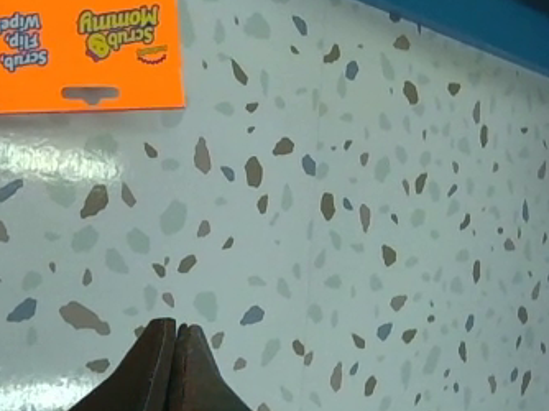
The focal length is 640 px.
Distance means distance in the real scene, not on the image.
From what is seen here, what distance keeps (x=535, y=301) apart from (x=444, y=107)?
240 mm

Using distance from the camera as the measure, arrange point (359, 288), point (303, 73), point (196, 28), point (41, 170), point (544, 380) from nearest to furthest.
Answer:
point (41, 170) → point (196, 28) → point (303, 73) → point (359, 288) → point (544, 380)

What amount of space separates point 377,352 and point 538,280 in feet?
0.851

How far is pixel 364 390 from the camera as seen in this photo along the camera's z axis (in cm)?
47.2

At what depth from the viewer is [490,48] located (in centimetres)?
58.0

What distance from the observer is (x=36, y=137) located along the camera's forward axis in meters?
0.300

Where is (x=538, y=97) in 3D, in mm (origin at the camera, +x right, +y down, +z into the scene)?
(258, -105, 661)

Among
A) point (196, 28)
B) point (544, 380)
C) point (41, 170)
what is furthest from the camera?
point (544, 380)

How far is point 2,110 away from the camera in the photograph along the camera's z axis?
0.247 meters

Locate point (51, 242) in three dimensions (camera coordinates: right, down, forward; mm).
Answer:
(-109, 18, 304)

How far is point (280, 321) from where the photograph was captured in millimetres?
412

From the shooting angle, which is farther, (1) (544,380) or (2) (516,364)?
(1) (544,380)

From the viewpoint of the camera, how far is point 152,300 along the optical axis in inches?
13.56

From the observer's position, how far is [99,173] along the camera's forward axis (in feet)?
1.060

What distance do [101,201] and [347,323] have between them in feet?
0.697

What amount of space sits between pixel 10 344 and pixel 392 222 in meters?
0.299

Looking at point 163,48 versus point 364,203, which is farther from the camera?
point 364,203

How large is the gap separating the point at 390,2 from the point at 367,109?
3.07 inches

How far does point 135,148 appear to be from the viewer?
1.111 feet

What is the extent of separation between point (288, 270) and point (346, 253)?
58 millimetres

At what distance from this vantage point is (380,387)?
48.4 cm

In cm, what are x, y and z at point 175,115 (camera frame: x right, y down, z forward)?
(-5.6, -5.0, 35.6)

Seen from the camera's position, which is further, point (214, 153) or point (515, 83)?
point (515, 83)
